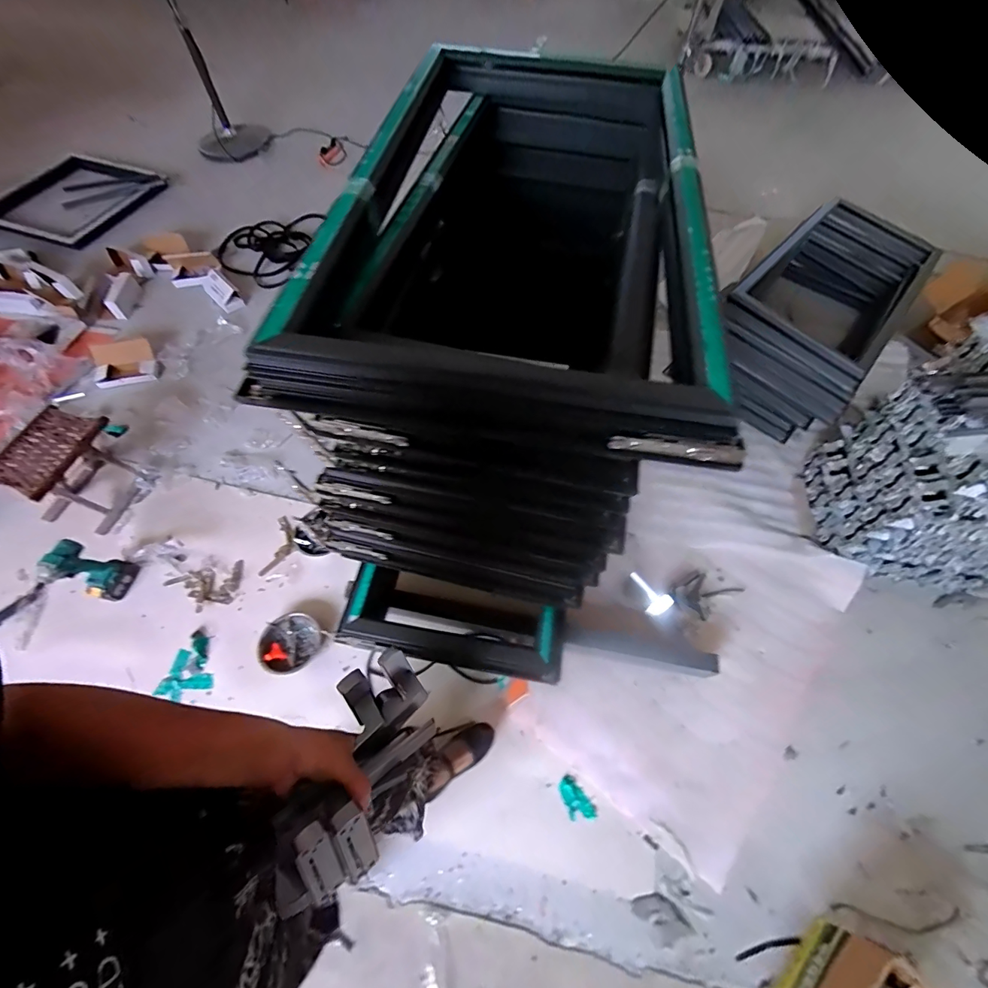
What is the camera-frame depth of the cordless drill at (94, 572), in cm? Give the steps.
Edges: (42, 556), (132, 586)
Real size across the line of sight ≈ 28.3 cm
Size in the image = √((132 − 42)² + (586 − 556)²) = 95 px
Focal length ≈ 430 px
Distance from the camera = focal length × real size ÷ size in the image = 430 × 28.3 ÷ 95 = 128.1 cm
